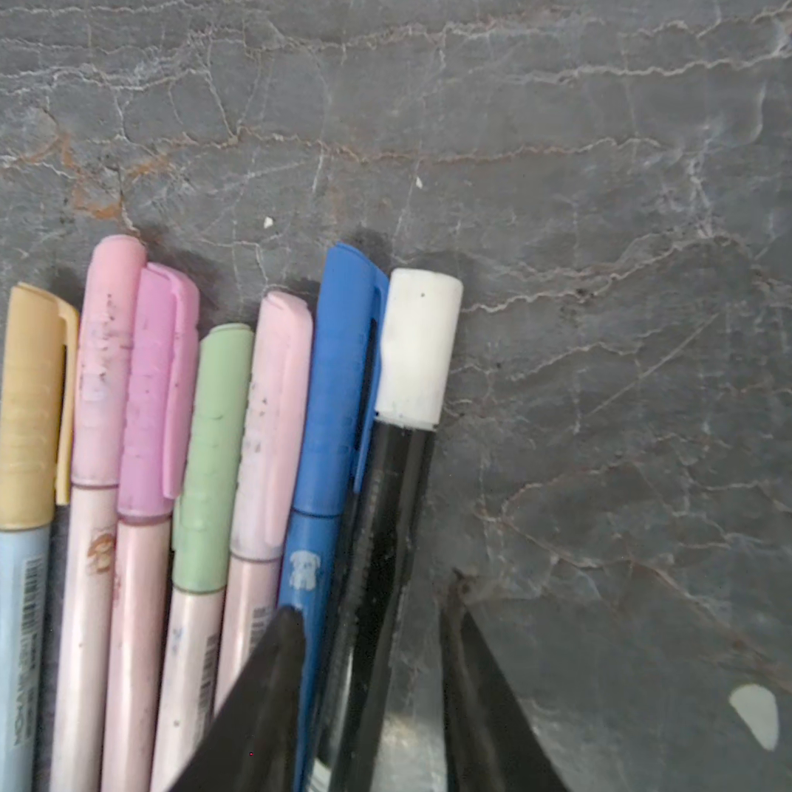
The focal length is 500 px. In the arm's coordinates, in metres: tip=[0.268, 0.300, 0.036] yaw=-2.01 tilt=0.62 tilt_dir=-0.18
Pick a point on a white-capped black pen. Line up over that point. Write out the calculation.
White-capped black pen: at (387, 497)
Spot straight below the gripper: (373, 615)
Error right in the picture ≈ 0.004 m
Error up in the picture ≈ 0.023 m
Picture right, in the arm's axes = (cos(yaw), sin(yaw)) = (cos(-2.01), sin(-2.01)) = (-0.425, -0.905)
Picture up, in the arm's axes = (-sin(yaw), cos(yaw)) = (0.905, -0.425)
Move = error right · picture right + error up · picture up = 0.004 · (-0.425, -0.905) + 0.023 · (0.905, -0.425) = (0.019, -0.013) m
Target = tip + move = (0.268, 0.300) + (0.019, -0.013) = (0.287, 0.287) m
Distance to move = √(0.019² + (-0.013)²) = 0.023 m
Lined up before moving (within 0.02 m)? 0.023 ≥ 0.02, so no
